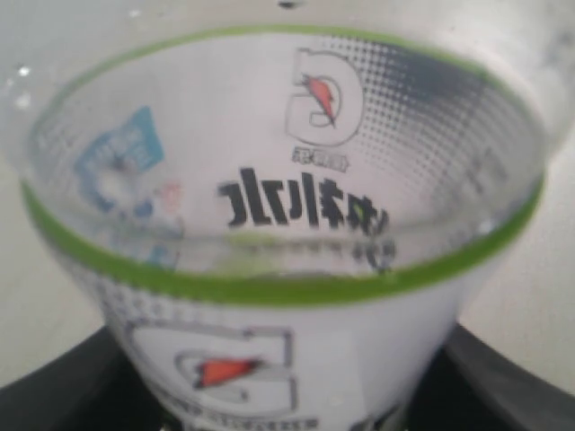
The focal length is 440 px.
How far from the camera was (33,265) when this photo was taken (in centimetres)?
24.8

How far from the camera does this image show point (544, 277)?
189mm

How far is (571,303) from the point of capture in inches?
7.01

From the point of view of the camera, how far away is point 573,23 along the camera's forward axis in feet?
1.122

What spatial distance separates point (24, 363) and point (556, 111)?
322mm

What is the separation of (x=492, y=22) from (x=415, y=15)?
68 mm

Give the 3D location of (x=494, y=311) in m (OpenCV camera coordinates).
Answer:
(0.085, 0.047, 0.182)

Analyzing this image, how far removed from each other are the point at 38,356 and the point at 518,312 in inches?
8.27

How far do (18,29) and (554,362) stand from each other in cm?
48.2

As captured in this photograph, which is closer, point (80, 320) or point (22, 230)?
point (80, 320)

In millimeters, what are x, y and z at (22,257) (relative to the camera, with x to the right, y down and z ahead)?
(-151, 35, 255)

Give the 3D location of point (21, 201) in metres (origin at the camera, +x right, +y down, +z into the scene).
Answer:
(-0.175, 0.004, 0.295)

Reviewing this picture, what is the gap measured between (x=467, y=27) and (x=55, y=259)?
1.147 ft

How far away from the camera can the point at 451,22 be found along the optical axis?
37.9 cm

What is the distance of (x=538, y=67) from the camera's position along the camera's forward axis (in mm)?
308

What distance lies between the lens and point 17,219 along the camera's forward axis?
281 millimetres

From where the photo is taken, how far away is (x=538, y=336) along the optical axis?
0.561 feet

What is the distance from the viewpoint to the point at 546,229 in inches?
8.15

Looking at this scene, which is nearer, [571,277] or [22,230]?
[571,277]

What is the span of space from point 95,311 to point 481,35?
0.338 metres

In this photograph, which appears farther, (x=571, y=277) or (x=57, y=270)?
(x=57, y=270)
